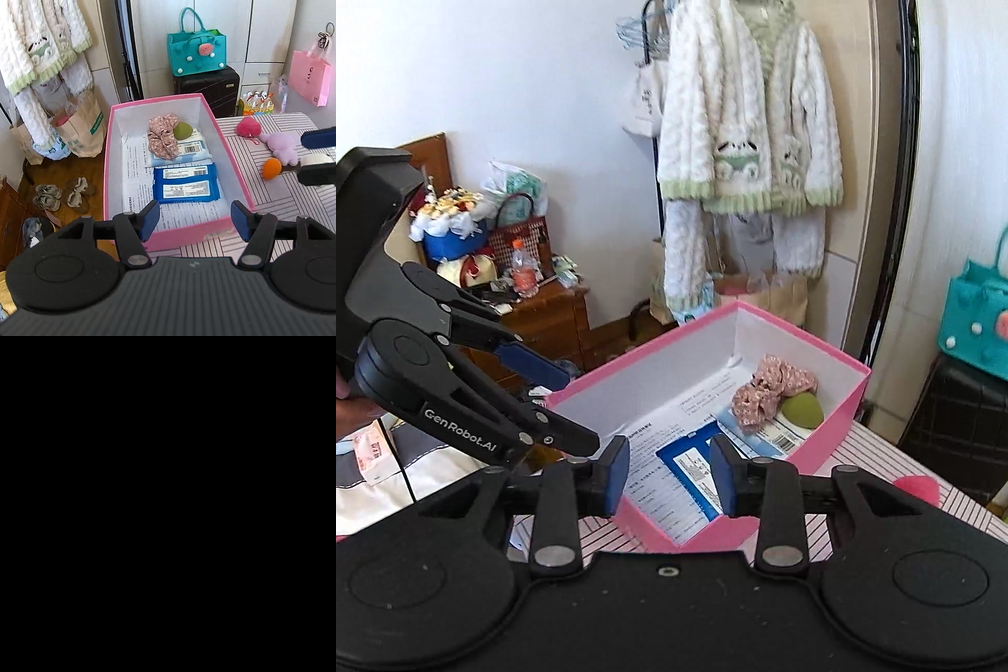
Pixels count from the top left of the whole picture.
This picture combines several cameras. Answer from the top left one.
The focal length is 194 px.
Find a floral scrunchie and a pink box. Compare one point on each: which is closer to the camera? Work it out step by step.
Floral scrunchie: at (163, 141), depth ~ 38.1 cm
Pink box: at (166, 235), depth ~ 23.8 cm
Comparison: 23.8 < 38.1
Closer to the camera: pink box
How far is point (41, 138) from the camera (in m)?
0.68
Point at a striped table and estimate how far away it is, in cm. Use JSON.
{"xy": [296, 196], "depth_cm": 37.5}
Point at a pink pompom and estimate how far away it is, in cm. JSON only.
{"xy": [248, 126], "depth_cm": 46.1}
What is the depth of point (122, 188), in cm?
37.4
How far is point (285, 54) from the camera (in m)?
1.13
